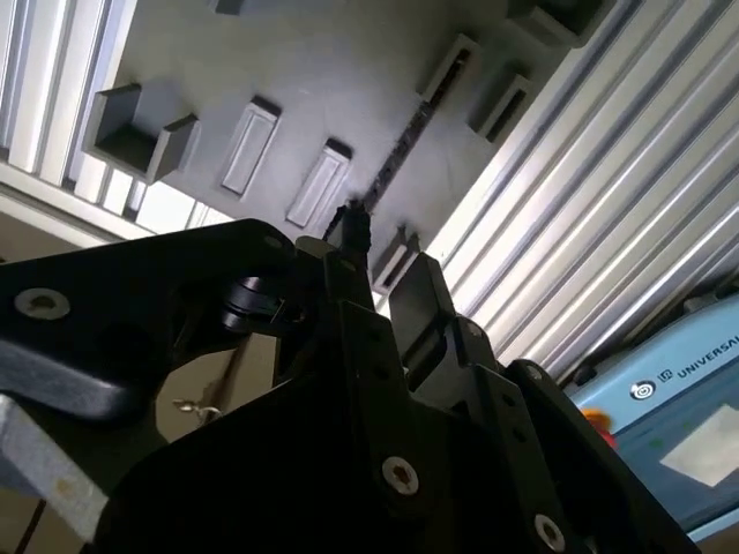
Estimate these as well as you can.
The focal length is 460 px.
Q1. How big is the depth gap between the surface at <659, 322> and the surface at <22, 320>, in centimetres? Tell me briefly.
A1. 27.2 cm farther.

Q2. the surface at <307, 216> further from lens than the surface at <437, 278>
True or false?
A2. True.

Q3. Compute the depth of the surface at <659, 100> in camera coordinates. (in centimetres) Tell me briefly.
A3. 26.1 cm or so.

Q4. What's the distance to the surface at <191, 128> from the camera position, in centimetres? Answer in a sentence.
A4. I'd say 25.9 cm.

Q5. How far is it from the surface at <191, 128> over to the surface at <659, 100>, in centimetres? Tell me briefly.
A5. Around 27.0 cm, point to point.

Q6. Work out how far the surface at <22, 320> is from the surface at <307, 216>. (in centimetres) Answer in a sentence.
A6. It comes to 22.4 cm.

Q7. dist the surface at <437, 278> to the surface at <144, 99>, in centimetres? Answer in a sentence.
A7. I get 21.3 cm.

